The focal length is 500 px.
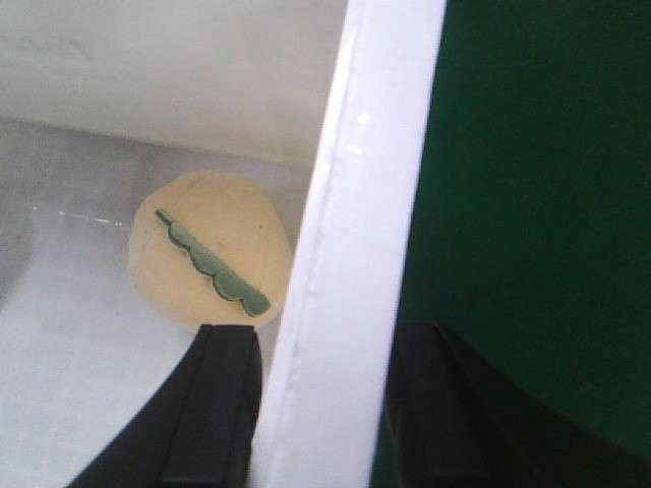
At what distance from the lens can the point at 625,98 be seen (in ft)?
1.22

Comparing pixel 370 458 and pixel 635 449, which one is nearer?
pixel 370 458

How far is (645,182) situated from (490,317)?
148 mm

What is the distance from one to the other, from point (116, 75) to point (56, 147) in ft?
0.41

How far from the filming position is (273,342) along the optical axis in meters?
0.30

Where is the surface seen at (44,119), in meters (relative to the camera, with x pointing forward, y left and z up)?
(0.324, 0.179, 0.069)

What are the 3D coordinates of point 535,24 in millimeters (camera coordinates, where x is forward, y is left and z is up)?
(392, -163, 157)

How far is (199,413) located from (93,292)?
0.25m

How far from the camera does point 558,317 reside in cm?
32.8

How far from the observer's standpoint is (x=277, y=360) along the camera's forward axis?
0.09 meters

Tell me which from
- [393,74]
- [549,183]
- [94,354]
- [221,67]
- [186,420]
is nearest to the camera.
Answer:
[186,420]

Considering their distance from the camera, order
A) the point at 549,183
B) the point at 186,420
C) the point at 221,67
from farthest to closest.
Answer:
the point at 549,183 → the point at 221,67 → the point at 186,420

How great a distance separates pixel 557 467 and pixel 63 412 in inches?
11.52

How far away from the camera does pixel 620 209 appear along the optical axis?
0.35 m

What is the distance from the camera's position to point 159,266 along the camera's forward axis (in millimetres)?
250

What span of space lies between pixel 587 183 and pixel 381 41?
295 millimetres

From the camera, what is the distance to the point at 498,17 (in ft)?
1.29

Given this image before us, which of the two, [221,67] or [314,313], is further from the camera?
[221,67]

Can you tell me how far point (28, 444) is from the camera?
283mm

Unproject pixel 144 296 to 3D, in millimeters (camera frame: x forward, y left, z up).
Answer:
(260, 92, -35)

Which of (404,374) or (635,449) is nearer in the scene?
(404,374)

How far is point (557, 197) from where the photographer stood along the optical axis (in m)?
0.35

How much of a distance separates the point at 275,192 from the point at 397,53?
210mm
